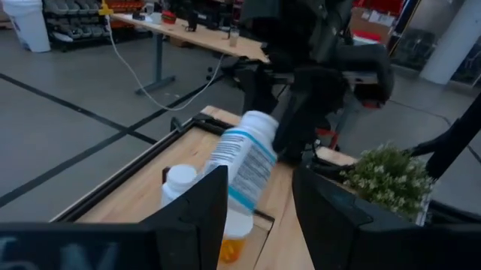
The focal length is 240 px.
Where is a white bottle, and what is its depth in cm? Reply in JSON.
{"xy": [244, 152], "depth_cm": 19.9}
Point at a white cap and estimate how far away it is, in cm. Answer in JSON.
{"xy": [239, 221], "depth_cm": 30.9}
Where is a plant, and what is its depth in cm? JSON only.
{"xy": [388, 177], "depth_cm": 53.7}
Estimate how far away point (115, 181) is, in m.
0.58
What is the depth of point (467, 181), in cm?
249.2
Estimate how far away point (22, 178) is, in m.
1.51
